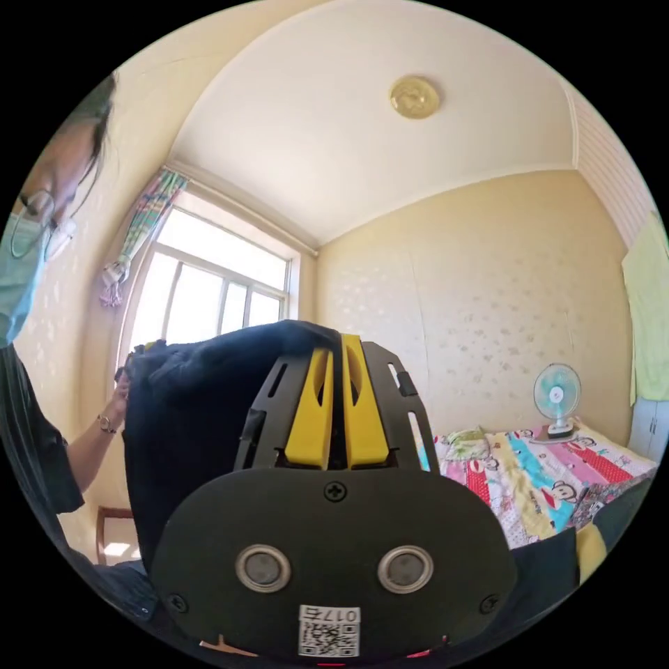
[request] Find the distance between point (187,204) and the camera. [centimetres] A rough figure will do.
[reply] That's 212 centimetres.
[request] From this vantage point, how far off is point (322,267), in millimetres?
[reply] It's 3570 millimetres away.
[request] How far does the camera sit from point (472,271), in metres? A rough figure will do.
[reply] 1.88 metres or so.
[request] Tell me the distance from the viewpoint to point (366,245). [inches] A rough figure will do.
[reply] Its depth is about 117 inches.
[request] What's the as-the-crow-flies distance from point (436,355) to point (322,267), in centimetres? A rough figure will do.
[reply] Somewhere around 258 centimetres.
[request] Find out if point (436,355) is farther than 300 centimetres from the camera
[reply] Nope.
